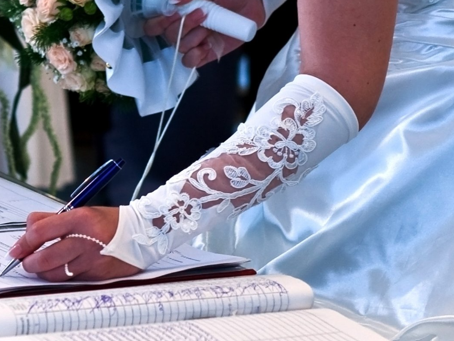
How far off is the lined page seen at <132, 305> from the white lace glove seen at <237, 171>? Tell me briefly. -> Roughly 6.8 inches.
